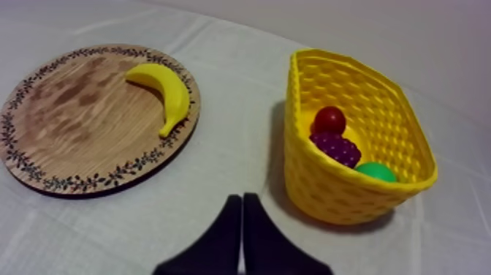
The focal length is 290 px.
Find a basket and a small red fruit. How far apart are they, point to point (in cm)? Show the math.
Basket: pixel (344, 191), depth ~ 24.6 cm
Small red fruit: pixel (329, 119), depth ~ 38.0 cm
Gap in the image plane ~ 7.7 cm
Depth gap = 38.0 - 24.6 = 13.4 cm
Straight-line distance = sqrt(gap in the image plane**2 + depth gap**2) = sqrt(7.7**2 + 13.4**2) = 15.5 cm
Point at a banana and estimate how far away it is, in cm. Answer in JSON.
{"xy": [167, 91], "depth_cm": 34.7}
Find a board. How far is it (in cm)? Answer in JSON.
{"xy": [72, 124], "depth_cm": 31.5}
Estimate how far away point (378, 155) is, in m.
0.380
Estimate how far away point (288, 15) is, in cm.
58.3
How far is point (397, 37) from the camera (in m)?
0.548
